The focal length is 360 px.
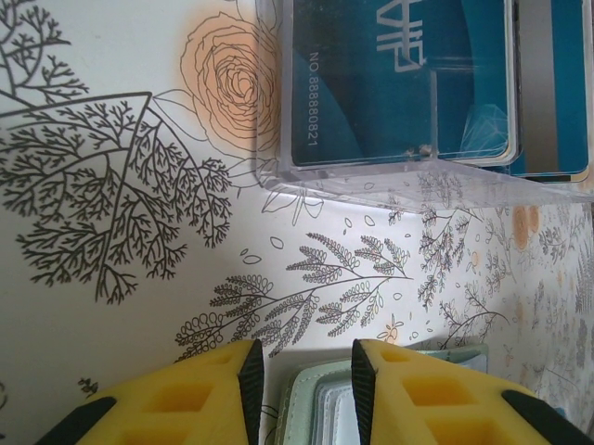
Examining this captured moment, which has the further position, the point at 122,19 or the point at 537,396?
the point at 537,396

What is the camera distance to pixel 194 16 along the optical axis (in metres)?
0.093

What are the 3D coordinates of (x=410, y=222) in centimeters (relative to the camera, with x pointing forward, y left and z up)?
(16.4, -5.0, 0.1)

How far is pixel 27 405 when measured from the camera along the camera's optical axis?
0.066 meters

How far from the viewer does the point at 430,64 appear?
9.3 cm

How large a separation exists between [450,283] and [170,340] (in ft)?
0.498

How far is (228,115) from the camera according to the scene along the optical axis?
100 mm

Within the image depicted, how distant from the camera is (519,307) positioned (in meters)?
0.270

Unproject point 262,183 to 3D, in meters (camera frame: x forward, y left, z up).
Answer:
(0.106, 0.011, 0.012)

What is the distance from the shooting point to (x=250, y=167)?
4.09 inches

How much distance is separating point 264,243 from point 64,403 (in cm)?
5.9

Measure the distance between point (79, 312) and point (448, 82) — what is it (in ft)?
0.332

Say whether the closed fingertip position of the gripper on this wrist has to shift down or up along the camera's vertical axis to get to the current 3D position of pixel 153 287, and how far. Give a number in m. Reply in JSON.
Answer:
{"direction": "up", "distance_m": 0.019}

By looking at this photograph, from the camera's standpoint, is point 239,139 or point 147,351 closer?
point 147,351

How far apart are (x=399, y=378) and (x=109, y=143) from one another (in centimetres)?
7.7

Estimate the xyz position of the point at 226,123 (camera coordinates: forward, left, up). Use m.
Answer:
(0.099, 0.020, 0.027)

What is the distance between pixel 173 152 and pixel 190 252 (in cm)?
2.5

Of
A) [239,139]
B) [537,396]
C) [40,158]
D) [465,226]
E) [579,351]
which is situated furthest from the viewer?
[579,351]

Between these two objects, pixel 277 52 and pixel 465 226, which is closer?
pixel 277 52

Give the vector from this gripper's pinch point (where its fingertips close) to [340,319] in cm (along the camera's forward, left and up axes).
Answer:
(3.4, -1.2, 0.0)

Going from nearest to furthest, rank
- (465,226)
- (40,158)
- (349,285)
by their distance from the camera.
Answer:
1. (40,158)
2. (349,285)
3. (465,226)

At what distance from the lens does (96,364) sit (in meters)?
0.074

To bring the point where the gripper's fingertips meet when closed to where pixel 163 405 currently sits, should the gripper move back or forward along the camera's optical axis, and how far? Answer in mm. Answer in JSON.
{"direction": "back", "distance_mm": 26}

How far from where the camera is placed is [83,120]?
0.245 ft

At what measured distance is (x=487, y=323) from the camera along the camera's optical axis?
224 millimetres

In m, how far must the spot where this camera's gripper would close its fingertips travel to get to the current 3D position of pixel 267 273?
0.026
